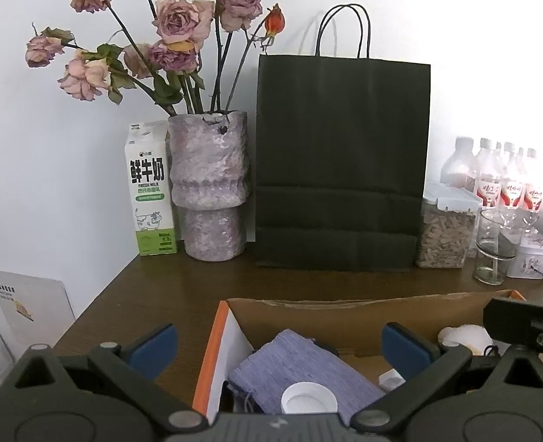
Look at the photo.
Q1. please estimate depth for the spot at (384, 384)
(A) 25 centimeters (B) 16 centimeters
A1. (A) 25 centimeters

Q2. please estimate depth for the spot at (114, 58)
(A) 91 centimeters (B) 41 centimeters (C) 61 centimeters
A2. (B) 41 centimeters

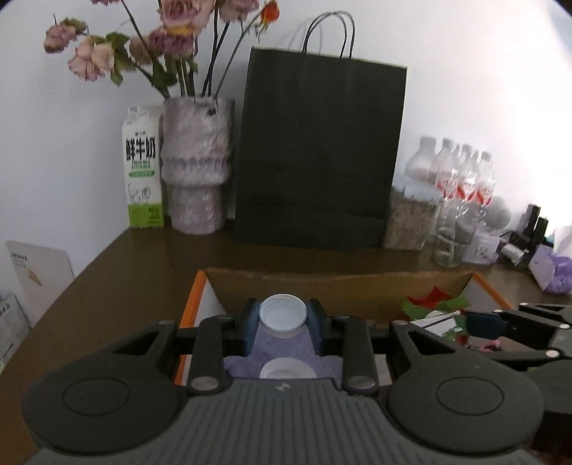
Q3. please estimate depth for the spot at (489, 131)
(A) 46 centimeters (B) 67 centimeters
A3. (A) 46 centimeters

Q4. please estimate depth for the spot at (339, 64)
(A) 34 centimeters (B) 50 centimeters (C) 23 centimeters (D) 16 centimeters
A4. (A) 34 centimeters

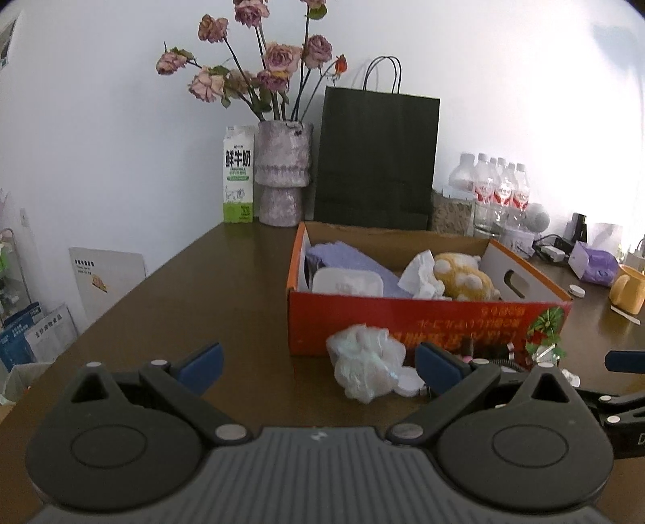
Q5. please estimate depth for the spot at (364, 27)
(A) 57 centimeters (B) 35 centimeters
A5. (A) 57 centimeters

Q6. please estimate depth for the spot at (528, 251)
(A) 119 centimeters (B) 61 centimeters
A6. (B) 61 centimeters

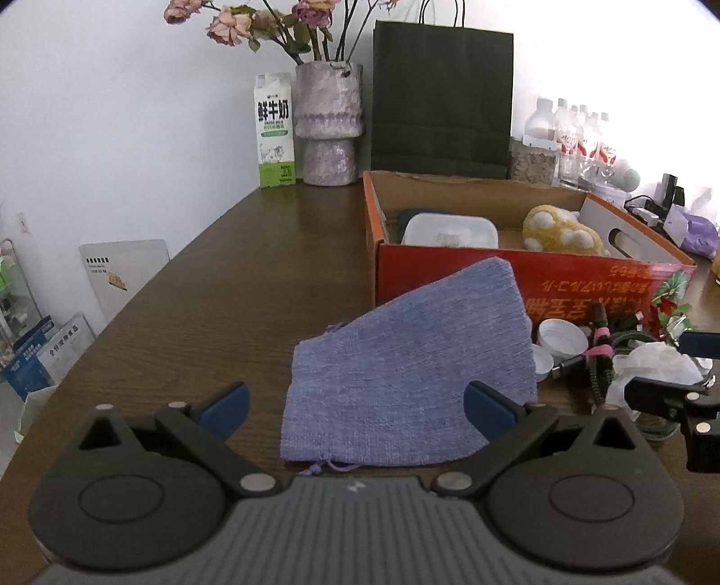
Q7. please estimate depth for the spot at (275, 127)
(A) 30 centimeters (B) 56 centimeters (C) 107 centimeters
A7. (B) 56 centimeters

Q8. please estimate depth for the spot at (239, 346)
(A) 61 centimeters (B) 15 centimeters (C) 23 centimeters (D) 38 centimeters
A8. (C) 23 centimeters

